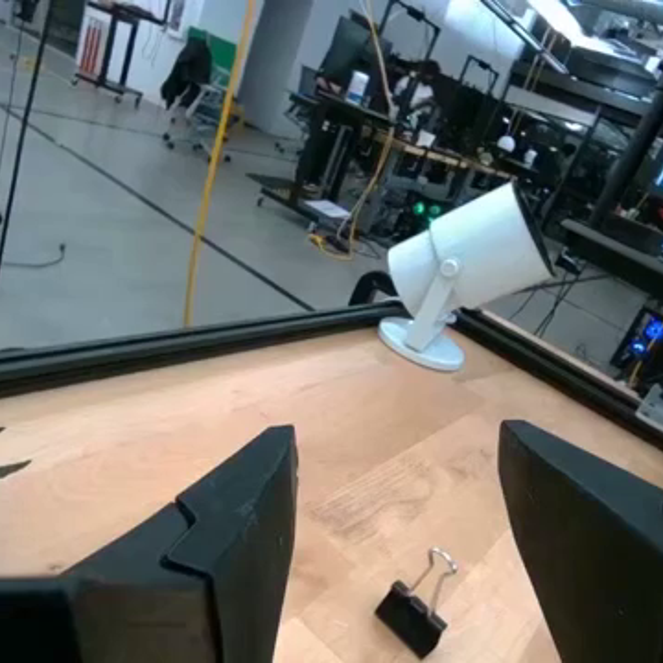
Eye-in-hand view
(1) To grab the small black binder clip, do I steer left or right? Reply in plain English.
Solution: Right, that's it.
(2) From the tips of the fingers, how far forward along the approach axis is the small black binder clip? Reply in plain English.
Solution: 13.4 cm forward.
